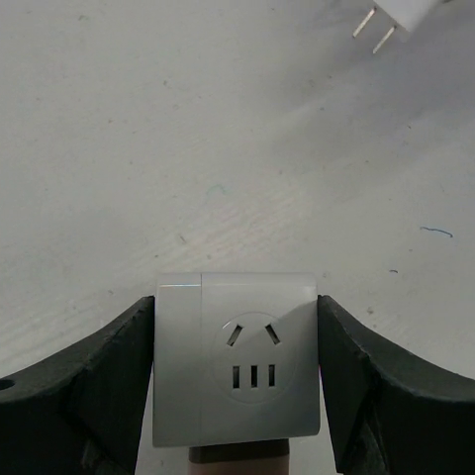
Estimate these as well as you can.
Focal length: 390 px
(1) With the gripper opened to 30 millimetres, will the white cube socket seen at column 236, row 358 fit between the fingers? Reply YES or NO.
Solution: NO.
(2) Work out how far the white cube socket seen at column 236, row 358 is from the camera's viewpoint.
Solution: Around 12.9 centimetres.
